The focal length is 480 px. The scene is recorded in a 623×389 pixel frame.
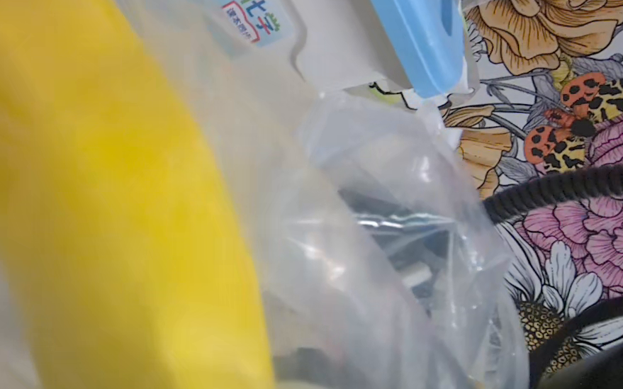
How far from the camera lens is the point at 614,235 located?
2.607ft

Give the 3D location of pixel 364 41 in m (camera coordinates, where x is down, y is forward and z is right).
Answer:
(-0.079, 0.282, 0.025)

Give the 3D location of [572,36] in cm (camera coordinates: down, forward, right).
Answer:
(-21.6, 83.2, 35.9)

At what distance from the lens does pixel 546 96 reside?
0.84m

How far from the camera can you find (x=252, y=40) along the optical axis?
29.2cm

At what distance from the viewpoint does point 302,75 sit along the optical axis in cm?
30.8

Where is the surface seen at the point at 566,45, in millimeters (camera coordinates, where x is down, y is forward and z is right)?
(-205, 835, 353)

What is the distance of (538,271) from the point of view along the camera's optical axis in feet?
2.71

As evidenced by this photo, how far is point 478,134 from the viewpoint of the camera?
87.5 centimetres

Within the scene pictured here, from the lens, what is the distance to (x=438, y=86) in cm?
28.9

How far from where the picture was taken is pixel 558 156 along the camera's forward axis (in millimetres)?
829

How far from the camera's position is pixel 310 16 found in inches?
10.79

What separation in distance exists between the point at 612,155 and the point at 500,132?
0.448ft
